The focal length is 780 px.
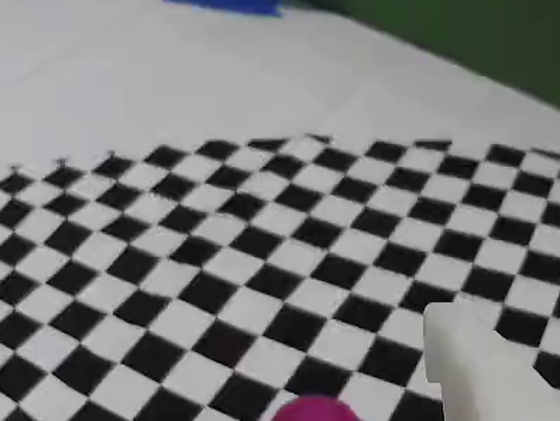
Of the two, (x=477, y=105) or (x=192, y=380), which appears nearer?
(x=192, y=380)

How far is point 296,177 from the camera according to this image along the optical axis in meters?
0.384

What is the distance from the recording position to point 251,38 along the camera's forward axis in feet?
1.734

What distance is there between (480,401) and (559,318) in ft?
0.725

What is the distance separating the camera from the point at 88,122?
437 mm

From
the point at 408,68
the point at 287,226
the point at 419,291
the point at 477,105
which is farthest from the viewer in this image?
the point at 408,68

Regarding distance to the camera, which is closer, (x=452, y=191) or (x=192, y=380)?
(x=192, y=380)

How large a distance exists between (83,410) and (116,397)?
0.045 ft

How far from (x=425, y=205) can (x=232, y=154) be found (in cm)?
10.5

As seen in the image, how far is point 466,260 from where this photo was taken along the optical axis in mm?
328

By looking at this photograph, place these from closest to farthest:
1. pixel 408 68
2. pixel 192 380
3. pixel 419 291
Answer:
1. pixel 192 380
2. pixel 419 291
3. pixel 408 68

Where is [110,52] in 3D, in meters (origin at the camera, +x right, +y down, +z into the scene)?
(-0.120, -0.108, 0.518)

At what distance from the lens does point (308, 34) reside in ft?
1.742

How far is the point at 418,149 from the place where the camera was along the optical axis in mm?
403

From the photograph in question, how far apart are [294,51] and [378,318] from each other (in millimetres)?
258

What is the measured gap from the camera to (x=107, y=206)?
0.367 m

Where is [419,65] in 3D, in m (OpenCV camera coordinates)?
(0.089, -0.093, 0.487)

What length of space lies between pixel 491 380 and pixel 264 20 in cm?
48.9

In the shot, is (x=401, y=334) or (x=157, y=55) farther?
(x=157, y=55)

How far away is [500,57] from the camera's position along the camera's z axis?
1.499 feet

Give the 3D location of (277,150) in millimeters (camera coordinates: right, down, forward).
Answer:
(-2, -31, 406)

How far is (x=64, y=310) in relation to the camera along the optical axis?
0.306 m

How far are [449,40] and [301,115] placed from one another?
4.82 inches
